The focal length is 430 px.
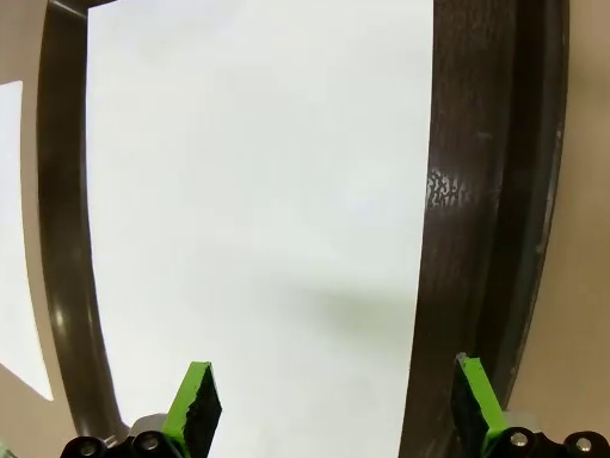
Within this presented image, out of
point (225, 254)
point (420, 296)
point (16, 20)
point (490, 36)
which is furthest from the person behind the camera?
point (16, 20)

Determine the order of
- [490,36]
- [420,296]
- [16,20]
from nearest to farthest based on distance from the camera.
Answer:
1. [490,36]
2. [420,296]
3. [16,20]

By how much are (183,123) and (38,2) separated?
198mm

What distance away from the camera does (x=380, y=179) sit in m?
0.18

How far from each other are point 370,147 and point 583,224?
0.10 meters

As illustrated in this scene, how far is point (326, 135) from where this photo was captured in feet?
0.60

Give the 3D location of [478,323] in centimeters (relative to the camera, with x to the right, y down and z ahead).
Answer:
(7.3, 4.0, 17.0)

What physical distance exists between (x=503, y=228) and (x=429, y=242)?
0.103ft

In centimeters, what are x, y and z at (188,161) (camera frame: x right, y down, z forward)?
(-6.0, -3.5, 21.5)

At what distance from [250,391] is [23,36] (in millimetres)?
320

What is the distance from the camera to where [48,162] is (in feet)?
0.79

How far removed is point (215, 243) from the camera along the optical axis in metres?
0.22

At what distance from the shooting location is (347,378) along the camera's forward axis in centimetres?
20.1

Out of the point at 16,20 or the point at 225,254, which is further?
the point at 16,20

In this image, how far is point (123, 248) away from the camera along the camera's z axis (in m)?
0.25

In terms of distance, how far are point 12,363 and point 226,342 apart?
323 millimetres

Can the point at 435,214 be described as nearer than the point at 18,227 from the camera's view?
Yes

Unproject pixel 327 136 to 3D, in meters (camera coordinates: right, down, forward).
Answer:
(0.010, -0.040, 0.182)

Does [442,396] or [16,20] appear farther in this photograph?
[16,20]

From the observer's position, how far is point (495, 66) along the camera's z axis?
148mm

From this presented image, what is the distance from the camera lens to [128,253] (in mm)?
247

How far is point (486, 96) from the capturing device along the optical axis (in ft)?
0.50

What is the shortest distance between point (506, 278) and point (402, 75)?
0.09 meters
